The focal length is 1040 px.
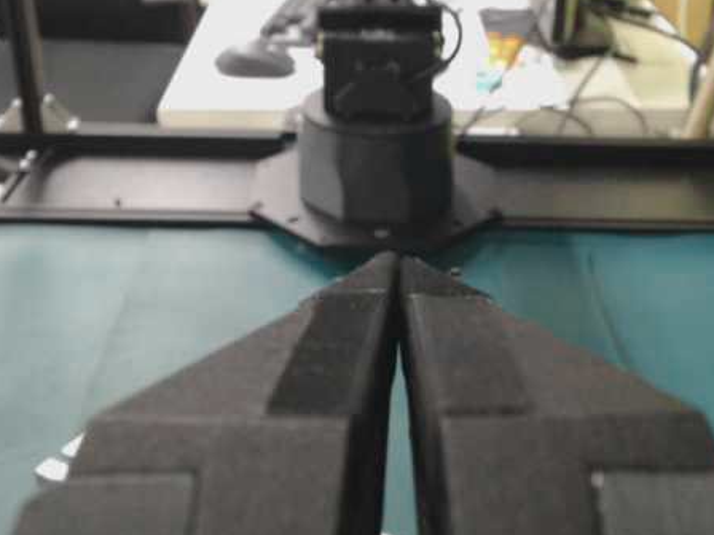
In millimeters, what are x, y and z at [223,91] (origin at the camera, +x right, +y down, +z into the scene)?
(-154, -204, 1200)

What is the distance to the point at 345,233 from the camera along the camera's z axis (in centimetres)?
75.9

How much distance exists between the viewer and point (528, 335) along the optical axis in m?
0.11

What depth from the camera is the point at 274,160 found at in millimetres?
871

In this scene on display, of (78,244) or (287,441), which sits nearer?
(287,441)

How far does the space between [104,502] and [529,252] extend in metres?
0.71

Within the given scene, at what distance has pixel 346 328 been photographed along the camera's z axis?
11.3cm

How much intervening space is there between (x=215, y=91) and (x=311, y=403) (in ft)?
3.75

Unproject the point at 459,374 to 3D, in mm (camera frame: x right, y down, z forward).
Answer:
(9, 10, 94)

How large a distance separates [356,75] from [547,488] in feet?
2.14

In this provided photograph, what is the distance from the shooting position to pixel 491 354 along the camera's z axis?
10.1 centimetres

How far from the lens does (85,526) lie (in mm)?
70

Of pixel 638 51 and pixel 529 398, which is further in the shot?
pixel 638 51

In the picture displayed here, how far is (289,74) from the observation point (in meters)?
1.25

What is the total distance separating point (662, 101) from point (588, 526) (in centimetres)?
116.4

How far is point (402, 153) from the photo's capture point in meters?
0.73

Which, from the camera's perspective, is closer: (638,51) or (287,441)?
(287,441)

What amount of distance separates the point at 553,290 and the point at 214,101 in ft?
1.90

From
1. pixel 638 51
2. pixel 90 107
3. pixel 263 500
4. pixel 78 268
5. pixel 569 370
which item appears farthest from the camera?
pixel 90 107

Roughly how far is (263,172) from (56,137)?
197 mm

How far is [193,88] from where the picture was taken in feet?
3.95

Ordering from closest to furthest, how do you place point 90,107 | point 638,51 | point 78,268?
1. point 78,268
2. point 638,51
3. point 90,107

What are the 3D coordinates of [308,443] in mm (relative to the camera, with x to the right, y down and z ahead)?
(-4, 13, 78)
